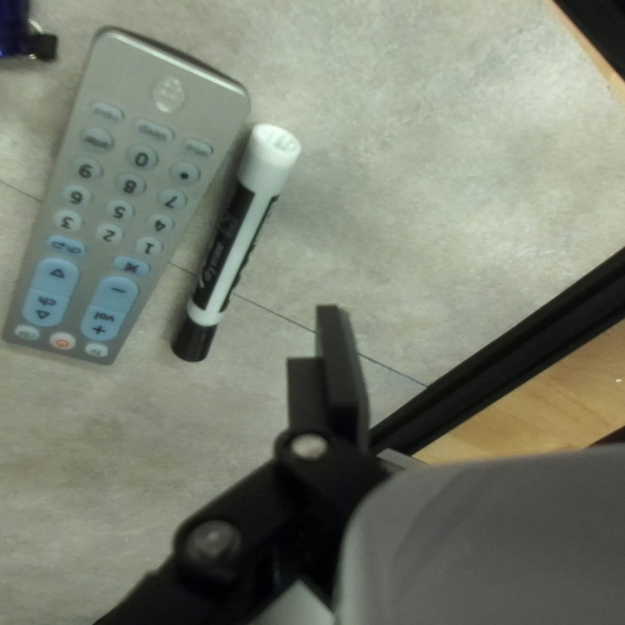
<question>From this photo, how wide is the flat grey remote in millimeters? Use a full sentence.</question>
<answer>For the flat grey remote, the width is 48 mm.</answer>
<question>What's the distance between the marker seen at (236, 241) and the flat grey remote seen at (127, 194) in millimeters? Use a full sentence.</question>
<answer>Taking depth into account, the marker and the flat grey remote are 47 mm apart.</answer>
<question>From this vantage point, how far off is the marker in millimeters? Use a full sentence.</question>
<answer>From the look of it, the marker is 243 mm from the camera.</answer>
